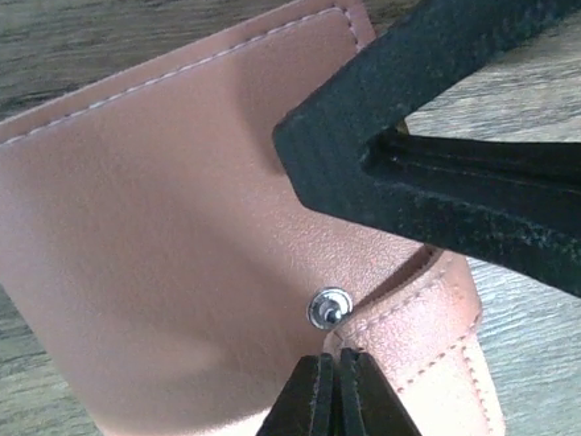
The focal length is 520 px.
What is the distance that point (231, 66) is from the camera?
0.08 m

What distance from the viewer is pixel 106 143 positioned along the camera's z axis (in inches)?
3.23

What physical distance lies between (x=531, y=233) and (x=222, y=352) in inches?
2.30

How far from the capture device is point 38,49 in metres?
0.09

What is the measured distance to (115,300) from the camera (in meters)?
0.09

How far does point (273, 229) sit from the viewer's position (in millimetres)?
92

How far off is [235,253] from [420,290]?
0.04 m

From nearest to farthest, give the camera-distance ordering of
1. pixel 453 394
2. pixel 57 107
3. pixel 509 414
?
pixel 57 107 < pixel 453 394 < pixel 509 414

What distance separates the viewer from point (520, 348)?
5.11 inches

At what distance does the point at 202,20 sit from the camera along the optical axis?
3.70 inches

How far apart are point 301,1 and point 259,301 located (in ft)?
0.17

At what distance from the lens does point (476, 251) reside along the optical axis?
0.07 m

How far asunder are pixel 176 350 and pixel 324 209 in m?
0.04

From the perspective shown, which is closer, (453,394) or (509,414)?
(453,394)

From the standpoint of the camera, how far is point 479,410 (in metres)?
0.12

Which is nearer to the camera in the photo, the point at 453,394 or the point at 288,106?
the point at 288,106

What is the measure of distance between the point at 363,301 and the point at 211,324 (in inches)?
1.10

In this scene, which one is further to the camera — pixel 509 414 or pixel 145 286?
pixel 509 414

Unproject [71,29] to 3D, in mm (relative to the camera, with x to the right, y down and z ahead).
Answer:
(-38, -33, 92)

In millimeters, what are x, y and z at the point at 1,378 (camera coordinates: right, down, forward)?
(-59, 33, 113)

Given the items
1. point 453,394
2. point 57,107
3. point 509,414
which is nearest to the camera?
point 57,107

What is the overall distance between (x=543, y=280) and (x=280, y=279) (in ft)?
0.15

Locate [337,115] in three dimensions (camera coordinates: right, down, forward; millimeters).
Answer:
(6, -14, 69)
